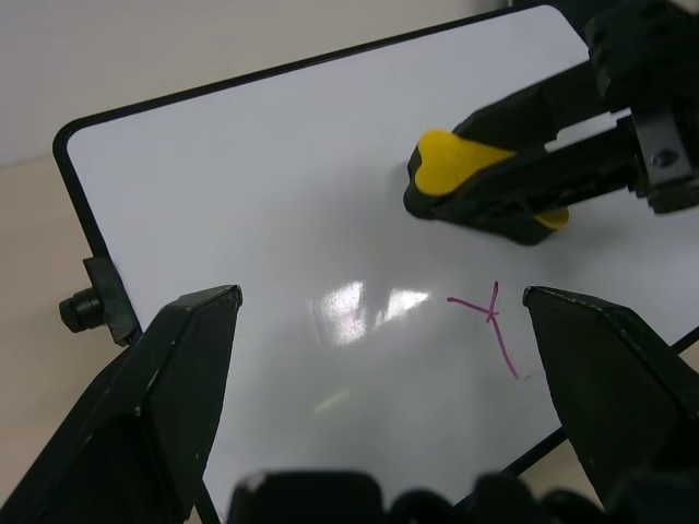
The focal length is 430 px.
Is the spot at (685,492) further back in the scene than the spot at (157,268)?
Nope

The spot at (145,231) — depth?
5.9 in

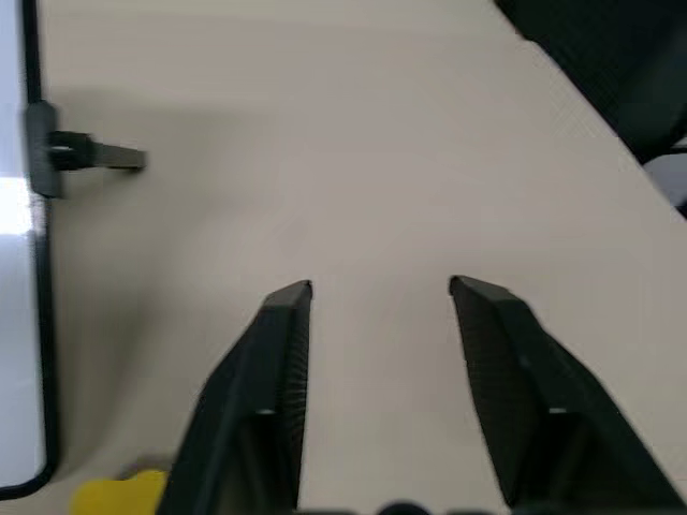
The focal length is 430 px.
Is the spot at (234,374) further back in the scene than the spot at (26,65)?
Nope

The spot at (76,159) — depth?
6.1 in

